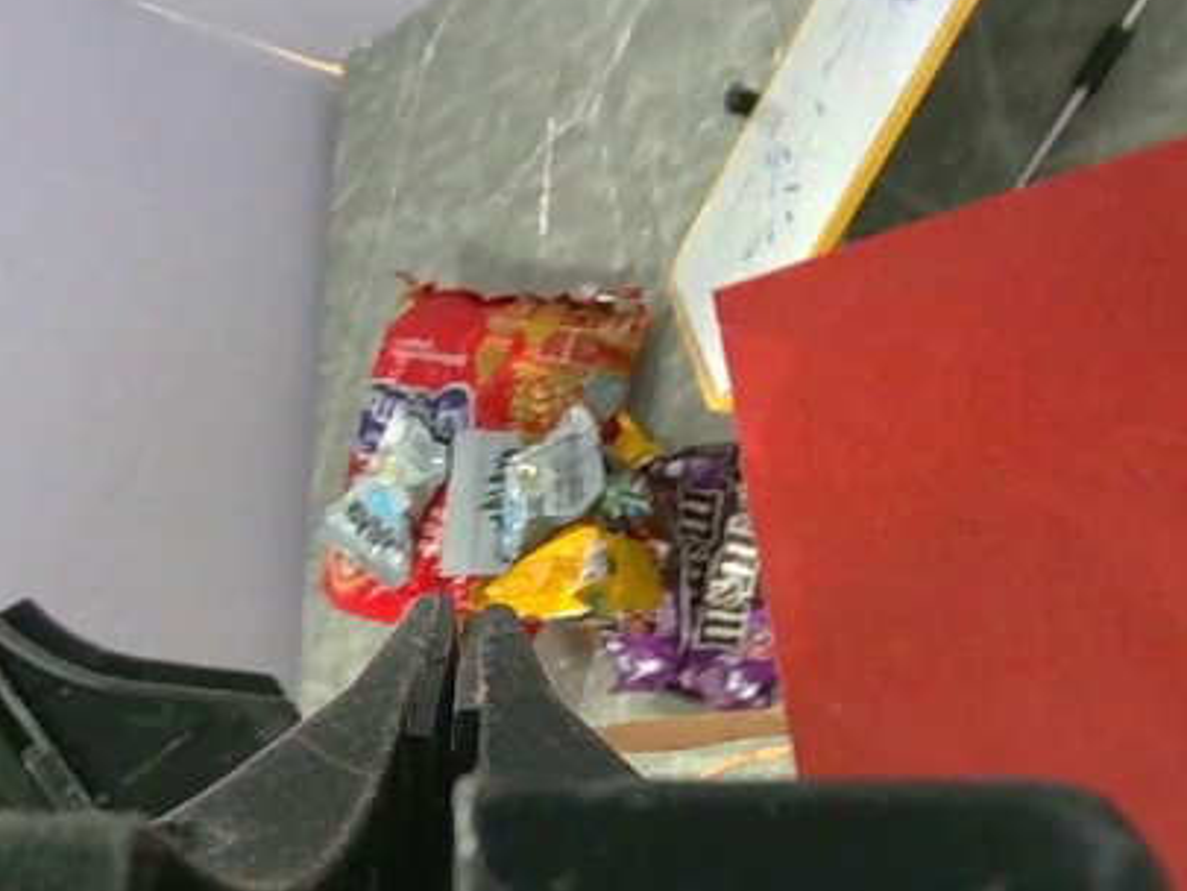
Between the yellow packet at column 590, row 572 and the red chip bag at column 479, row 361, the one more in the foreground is the yellow packet.
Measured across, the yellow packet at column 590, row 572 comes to 4.0 centimeters.
